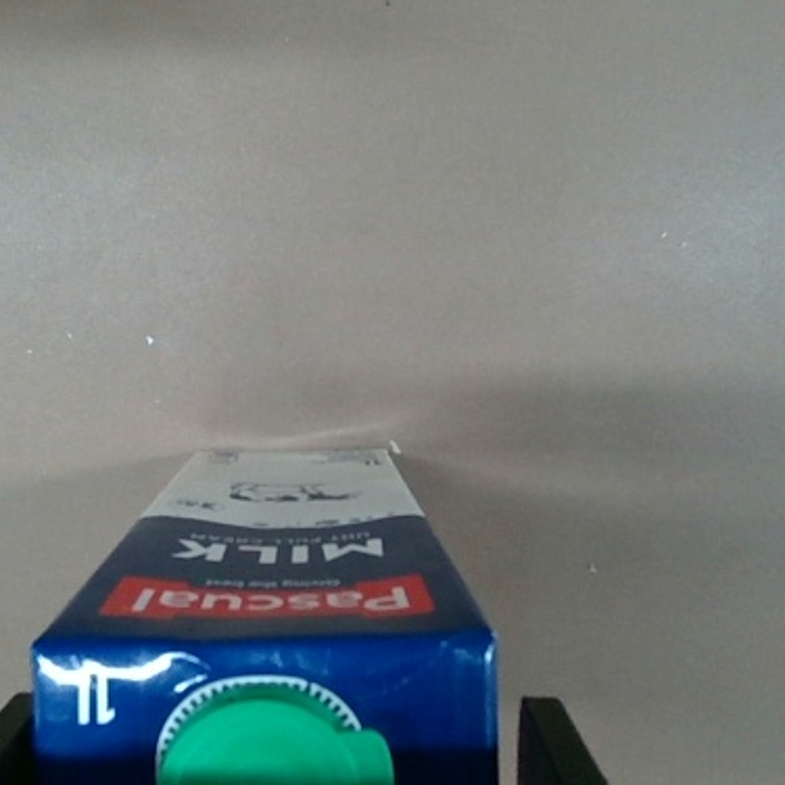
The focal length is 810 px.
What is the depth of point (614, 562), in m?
0.327
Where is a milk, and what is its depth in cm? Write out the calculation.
Location: (268, 629)
Opposite edges: (34, 696), (497, 690)
Span in the image = √((497 - 34)² + (696 - 690)²) = 463 px
Real span ≈ 7.0 cm
Distance from the camera = focal length × real span / span in the image = 810 × 7.0 / 463 = 12.2 cm
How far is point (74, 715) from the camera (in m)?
0.120
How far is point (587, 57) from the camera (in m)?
0.298
